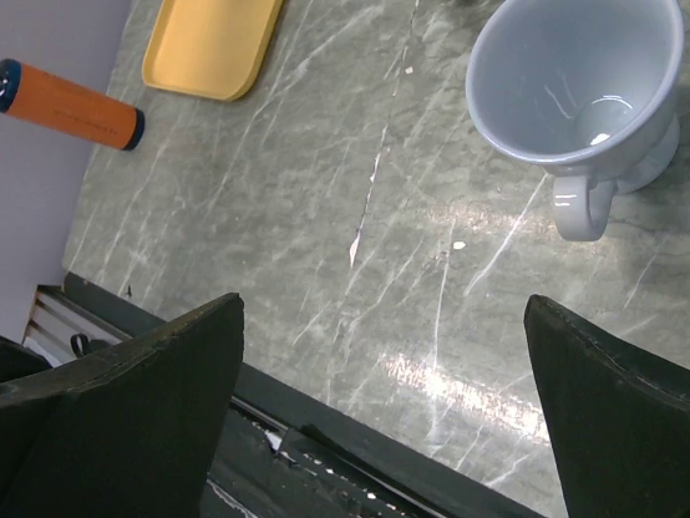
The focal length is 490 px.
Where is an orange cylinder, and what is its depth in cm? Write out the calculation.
Pixel: (66, 106)
Opposite edges: (58, 131), (74, 83)
Span in pixels = √((74 - 58)² + (131 - 83)²) = 51 px
Real span ≈ 5.4 cm
Depth = focal length · real span / span in pixels = 490 · 5.4 / 51 = 51.9 cm
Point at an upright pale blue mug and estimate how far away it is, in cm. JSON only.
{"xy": [579, 61], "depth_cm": 23.7}
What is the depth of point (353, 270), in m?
0.363
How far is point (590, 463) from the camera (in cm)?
9.7
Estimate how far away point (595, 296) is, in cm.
26.4
